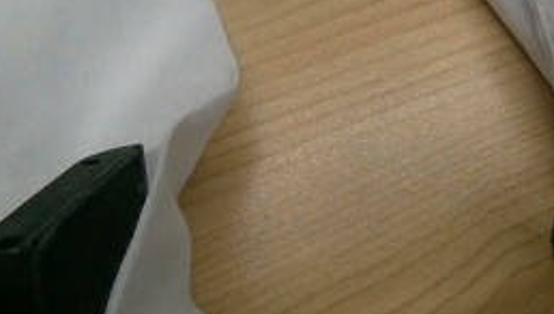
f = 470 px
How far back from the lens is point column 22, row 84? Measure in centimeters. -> 10.0
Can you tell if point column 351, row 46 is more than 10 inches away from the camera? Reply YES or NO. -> NO
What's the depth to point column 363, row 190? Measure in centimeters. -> 10.3
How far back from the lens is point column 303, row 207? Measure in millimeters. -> 103
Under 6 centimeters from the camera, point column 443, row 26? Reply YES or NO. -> NO
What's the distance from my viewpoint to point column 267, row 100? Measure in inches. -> 4.5
